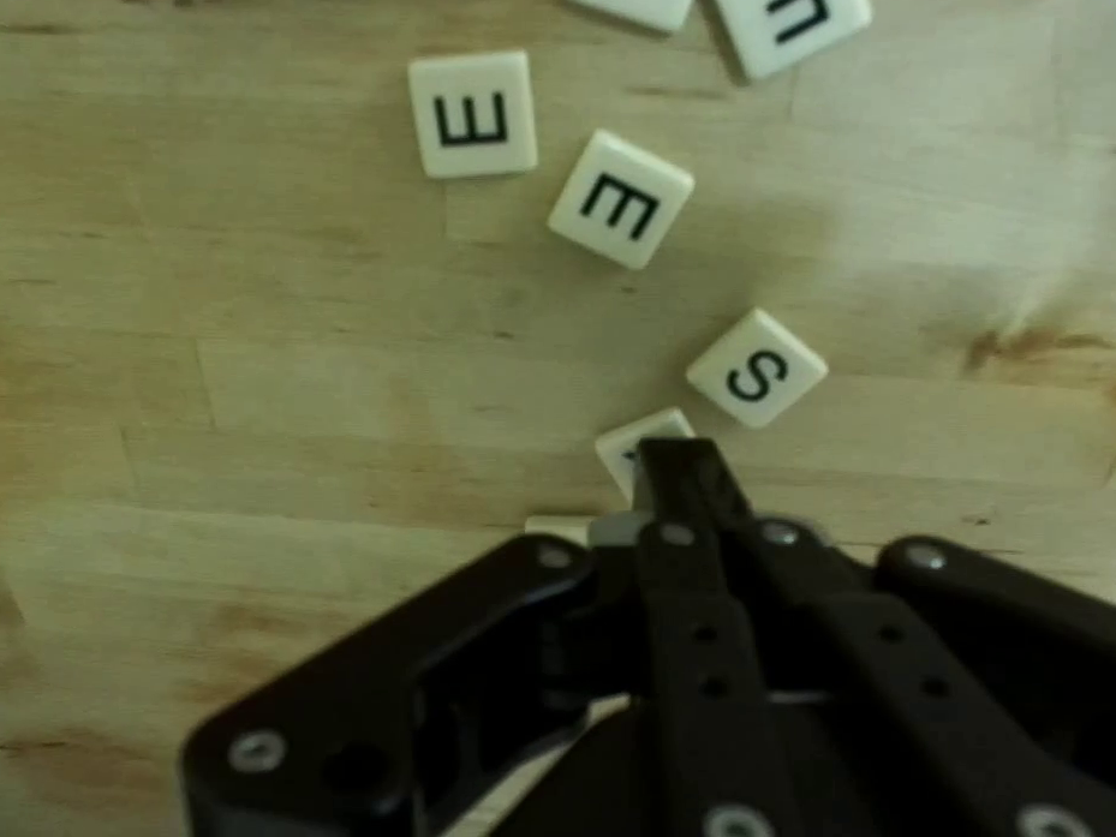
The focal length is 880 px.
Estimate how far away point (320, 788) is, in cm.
8.5
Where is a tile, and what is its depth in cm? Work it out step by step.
Pixel: (626, 196)
Opposite edges: (596, 252), (647, 152)
Apparent size = sqrt((647 - 596)^2 + (252 - 152)^2) = 112 px
Real size ≈ 1.8 cm
Distance from the camera = focal length * real size / apparent size = 880 * 1.8 / 112 = 14.1 cm
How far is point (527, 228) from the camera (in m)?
0.15
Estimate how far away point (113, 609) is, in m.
0.23
